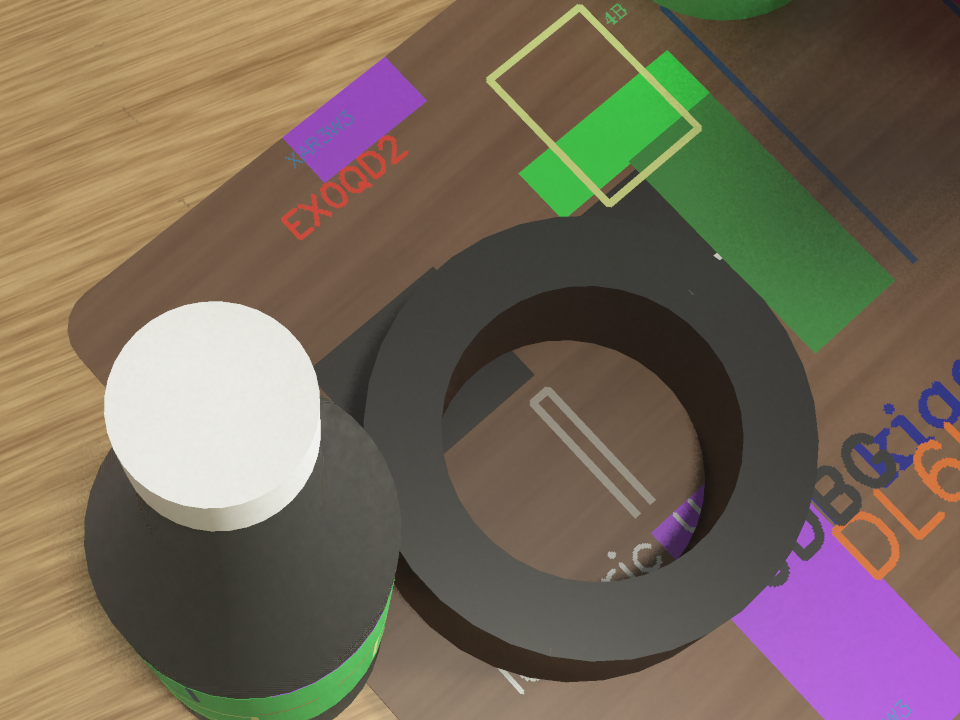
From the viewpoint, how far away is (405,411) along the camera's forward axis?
439 mm

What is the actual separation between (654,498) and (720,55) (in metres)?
0.137

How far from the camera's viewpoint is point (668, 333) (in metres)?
0.466

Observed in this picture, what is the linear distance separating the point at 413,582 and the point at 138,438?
7.96 inches

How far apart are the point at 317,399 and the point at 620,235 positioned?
219mm

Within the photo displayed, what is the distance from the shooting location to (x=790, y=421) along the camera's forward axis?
446 mm

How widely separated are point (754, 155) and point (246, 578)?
270 mm

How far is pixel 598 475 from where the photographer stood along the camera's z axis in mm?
488

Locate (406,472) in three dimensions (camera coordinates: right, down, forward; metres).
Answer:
(-0.018, 0.028, 0.435)

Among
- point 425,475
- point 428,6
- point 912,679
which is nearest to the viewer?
point 425,475

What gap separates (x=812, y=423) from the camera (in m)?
0.447

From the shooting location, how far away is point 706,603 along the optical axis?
43.2cm

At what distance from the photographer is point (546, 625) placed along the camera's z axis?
427 millimetres

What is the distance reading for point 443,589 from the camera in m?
0.427

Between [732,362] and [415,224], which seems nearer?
[732,362]

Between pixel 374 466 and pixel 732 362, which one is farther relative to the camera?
pixel 732 362

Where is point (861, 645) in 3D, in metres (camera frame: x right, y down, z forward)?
(0.103, 0.077, 0.481)
